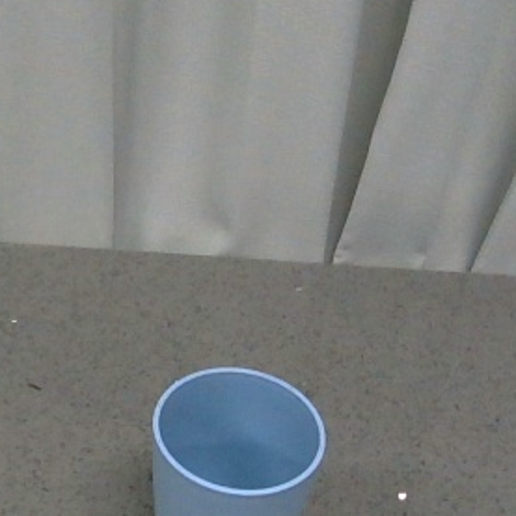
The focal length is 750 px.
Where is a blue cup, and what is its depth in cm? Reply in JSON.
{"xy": [237, 433], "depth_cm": 39.2}
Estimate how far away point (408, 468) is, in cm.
46.9
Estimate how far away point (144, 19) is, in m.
0.556
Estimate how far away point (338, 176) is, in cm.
62.1
